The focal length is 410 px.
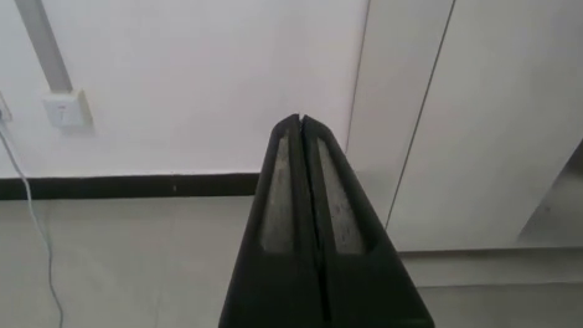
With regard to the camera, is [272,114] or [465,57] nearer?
[465,57]

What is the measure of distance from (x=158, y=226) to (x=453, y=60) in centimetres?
64.5

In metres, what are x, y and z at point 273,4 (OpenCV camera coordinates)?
(-0.030, -0.254, 0.630)

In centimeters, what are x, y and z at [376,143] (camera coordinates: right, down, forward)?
(13.0, -3.2, 63.3)

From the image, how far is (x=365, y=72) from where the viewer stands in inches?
26.54

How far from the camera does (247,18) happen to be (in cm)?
64.0

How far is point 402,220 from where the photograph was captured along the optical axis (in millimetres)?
617

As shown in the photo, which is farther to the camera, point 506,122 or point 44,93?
point 44,93

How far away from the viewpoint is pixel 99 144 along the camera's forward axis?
0.77 meters

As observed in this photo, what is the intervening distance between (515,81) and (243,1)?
0.40m

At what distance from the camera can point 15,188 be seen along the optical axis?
0.81 meters

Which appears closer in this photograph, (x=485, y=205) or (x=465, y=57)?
(x=465, y=57)

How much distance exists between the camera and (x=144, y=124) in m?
0.75

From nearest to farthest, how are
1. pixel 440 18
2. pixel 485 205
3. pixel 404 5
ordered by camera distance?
pixel 440 18
pixel 404 5
pixel 485 205

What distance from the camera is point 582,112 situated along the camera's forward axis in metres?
0.51

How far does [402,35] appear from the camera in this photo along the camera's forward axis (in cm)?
51.1

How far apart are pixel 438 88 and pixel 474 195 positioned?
218mm

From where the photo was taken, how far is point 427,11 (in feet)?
1.43

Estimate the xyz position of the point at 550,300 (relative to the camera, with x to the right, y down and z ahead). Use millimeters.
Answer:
(485, 255, 796)

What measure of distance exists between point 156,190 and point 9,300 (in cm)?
32.9

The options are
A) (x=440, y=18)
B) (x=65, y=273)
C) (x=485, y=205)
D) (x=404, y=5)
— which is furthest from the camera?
(x=65, y=273)

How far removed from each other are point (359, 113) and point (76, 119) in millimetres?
509

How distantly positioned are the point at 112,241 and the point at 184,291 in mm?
189
